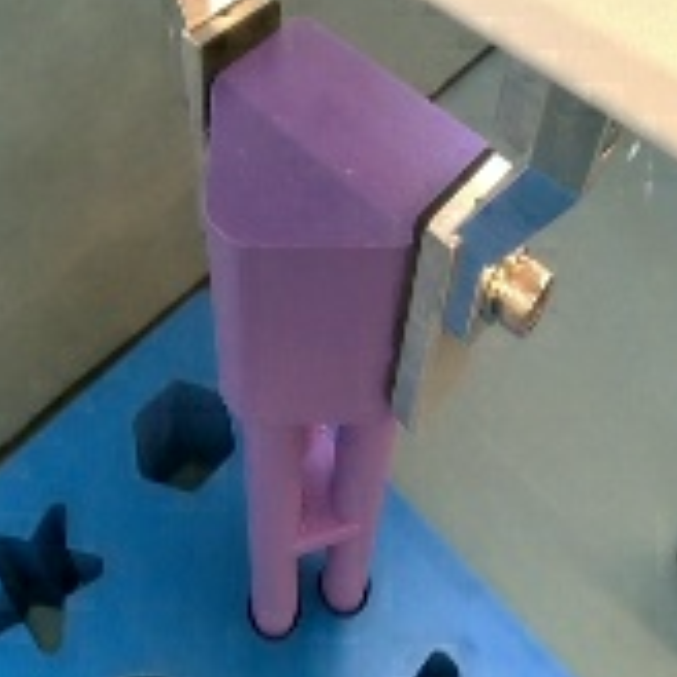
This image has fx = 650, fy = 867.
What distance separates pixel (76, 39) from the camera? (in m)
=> Roughly 0.322 m
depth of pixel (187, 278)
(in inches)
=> Roughly 14.4 in
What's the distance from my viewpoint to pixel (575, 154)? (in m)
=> Roughly 0.096 m
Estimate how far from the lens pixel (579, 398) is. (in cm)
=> Roughly 35.1 cm
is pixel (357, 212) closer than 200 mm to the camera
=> Yes
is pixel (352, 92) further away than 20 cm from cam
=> No
